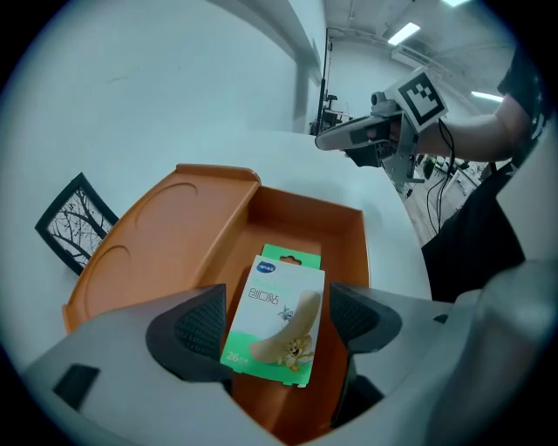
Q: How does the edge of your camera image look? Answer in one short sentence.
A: The corners are black and the view is curved, as with a fisheye lens.
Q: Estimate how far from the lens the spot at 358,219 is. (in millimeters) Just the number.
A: 142
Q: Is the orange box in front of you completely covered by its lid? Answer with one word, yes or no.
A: No
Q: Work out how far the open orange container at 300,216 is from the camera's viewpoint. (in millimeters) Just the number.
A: 170
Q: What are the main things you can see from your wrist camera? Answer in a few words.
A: Orange box with lid, green-and-white package, framed tree picture, person holding a gripper device
